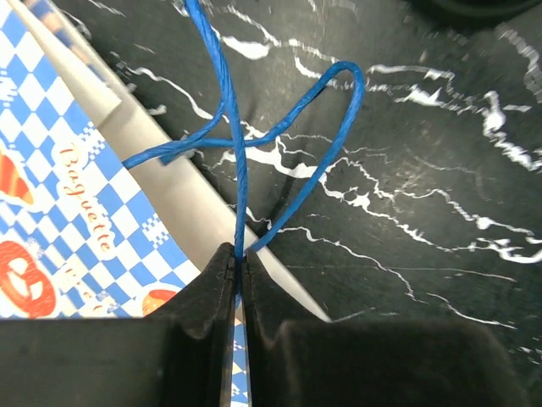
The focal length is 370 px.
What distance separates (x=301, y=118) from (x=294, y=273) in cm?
9.4

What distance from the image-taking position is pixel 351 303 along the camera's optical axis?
0.756 feet

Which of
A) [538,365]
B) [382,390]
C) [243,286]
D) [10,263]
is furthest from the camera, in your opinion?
[538,365]

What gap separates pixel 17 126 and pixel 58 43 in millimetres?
43

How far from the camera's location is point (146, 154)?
182 mm

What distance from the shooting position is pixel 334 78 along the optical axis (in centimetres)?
20.7

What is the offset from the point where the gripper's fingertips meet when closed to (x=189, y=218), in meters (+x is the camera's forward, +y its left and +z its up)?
(0.053, 0.032, 0.011)

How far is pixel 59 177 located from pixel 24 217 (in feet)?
0.131

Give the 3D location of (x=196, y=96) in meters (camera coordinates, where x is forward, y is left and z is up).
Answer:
(0.213, 0.044, 0.063)

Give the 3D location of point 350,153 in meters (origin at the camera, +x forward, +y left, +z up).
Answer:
(0.214, -0.045, 0.029)

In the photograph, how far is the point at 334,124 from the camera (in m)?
0.211

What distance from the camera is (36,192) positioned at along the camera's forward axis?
0.562 ft

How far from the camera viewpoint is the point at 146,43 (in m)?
0.209

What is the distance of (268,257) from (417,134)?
109mm

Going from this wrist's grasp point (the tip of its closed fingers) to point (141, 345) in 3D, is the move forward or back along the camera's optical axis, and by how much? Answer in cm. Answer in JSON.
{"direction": "back", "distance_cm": 11.8}

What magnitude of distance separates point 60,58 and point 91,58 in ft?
0.106

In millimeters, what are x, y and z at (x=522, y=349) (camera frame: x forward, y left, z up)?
(229, -151, -88)

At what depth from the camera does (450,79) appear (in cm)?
20.3

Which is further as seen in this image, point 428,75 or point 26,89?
point 428,75

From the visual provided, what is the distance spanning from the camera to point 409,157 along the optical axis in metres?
0.212

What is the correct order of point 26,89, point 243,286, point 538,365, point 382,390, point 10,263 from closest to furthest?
point 382,390, point 243,286, point 26,89, point 10,263, point 538,365

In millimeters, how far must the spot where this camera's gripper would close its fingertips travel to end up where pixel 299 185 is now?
82

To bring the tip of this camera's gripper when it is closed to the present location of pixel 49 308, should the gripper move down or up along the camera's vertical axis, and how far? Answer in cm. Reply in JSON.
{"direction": "down", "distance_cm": 4.2}

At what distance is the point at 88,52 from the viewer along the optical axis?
19.2 centimetres

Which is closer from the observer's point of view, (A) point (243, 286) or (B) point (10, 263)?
(A) point (243, 286)

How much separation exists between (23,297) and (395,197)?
227 mm
